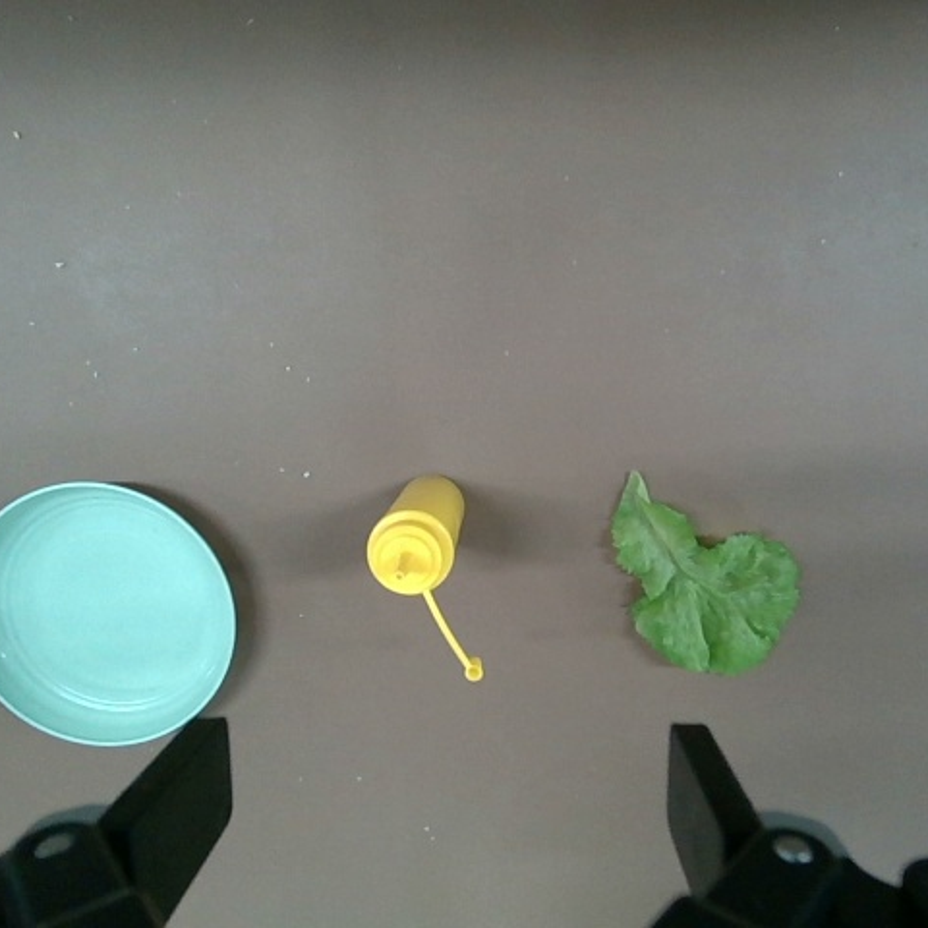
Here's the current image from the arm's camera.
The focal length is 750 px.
<question>For an observer opposite the camera and looking at it, does the lettuce leaf at (714, 608) appear to the left of the yellow squeeze bottle at (412, 542)?</question>
<answer>yes</answer>
<question>Of the two upright gridlines in a rule-of-thirds overlay, which one, left or right, is closer to the lettuce leaf at (714, 608)?</question>
<answer>right</answer>
